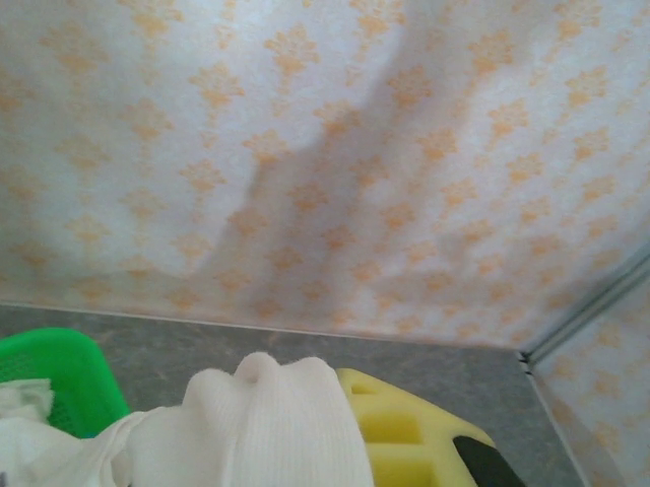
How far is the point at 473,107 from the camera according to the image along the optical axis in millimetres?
491

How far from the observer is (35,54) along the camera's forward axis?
0.40m

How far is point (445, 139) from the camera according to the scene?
51.9 centimetres

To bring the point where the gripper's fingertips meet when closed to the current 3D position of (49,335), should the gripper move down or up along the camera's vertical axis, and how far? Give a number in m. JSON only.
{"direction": "down", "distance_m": 0.075}

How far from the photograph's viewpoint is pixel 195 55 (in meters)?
0.42

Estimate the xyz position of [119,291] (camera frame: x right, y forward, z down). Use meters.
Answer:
(-0.324, 0.642, 0.076)

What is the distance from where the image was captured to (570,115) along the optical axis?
51.3 cm

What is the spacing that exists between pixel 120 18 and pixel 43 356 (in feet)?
1.31

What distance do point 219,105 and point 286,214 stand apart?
0.18m

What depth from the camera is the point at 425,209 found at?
23.53 inches

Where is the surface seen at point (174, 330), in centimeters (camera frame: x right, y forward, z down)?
(-24.3, 66.3, 14.3)

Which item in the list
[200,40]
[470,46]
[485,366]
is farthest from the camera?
[485,366]

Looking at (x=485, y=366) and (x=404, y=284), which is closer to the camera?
(x=404, y=284)

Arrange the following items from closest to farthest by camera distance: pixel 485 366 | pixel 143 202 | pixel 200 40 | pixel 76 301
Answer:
pixel 200 40 < pixel 143 202 < pixel 76 301 < pixel 485 366

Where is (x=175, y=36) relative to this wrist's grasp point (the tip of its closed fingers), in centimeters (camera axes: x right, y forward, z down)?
(-14.8, 30.7, -24.6)

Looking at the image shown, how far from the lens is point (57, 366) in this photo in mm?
492

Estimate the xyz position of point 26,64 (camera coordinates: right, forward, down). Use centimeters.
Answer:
(-29.9, 40.4, -18.4)

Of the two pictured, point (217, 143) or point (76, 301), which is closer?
point (217, 143)

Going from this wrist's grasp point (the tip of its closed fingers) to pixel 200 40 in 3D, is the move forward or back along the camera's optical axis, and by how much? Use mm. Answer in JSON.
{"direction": "forward", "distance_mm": 313}

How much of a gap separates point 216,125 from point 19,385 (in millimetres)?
388

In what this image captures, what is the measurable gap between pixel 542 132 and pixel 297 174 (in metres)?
0.33

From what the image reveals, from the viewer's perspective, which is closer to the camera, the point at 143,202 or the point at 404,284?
the point at 143,202

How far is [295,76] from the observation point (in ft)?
1.45

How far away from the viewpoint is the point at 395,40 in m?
0.43

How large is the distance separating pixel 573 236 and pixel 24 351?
819 millimetres

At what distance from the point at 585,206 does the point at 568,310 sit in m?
0.30

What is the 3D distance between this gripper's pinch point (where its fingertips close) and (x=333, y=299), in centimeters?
62.8
